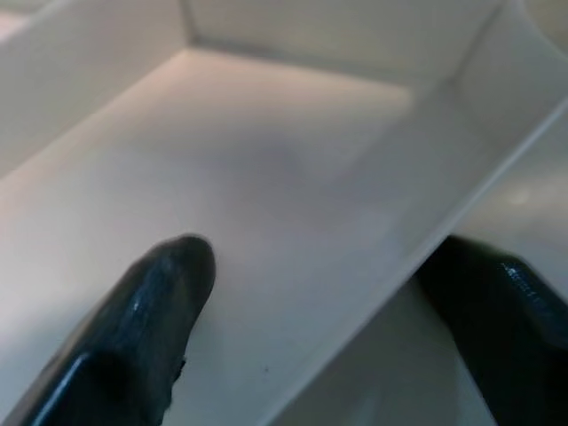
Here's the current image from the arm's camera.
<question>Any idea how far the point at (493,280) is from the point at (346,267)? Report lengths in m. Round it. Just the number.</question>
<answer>0.04</answer>
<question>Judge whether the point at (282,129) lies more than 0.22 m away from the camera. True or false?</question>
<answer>False.</answer>
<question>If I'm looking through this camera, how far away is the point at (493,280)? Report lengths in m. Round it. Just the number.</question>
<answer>0.07</answer>
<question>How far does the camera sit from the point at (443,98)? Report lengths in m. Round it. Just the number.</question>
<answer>0.13</answer>
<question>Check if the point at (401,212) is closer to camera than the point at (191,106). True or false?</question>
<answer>True.</answer>
